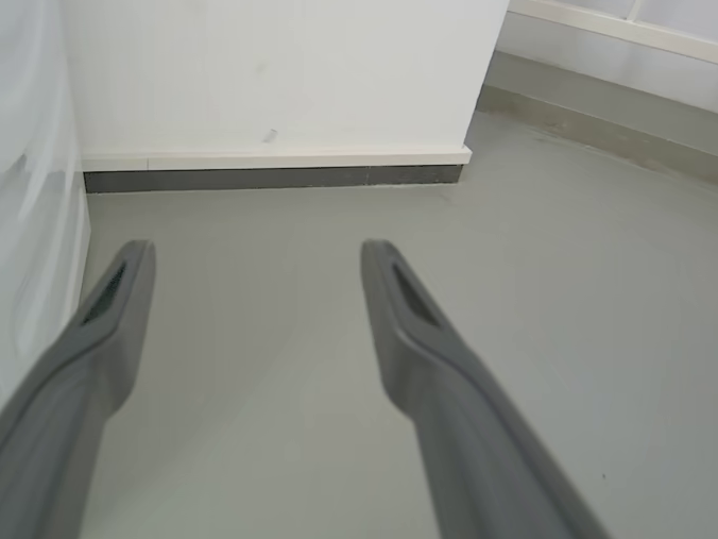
foreground pick, the surface at column 166, row 134 vs the surface at column 404, row 308: the surface at column 404, row 308
foreground pick, the surface at column 99, row 308 vs the surface at column 642, row 262: the surface at column 99, row 308
foreground pick, the surface at column 33, row 518 vs the surface at column 588, row 164: the surface at column 33, row 518
